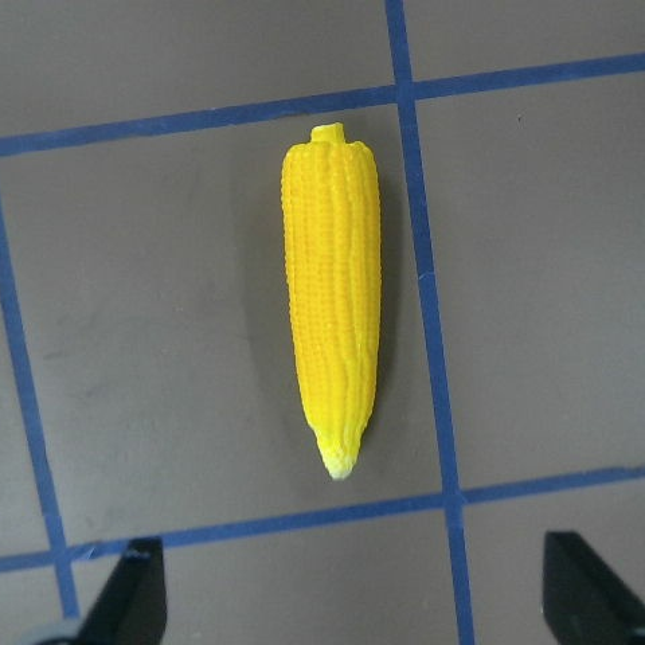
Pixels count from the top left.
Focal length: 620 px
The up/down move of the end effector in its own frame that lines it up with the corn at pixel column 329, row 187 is 0.11 m up.
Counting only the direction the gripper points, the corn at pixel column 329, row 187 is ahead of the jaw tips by 0.16 m.
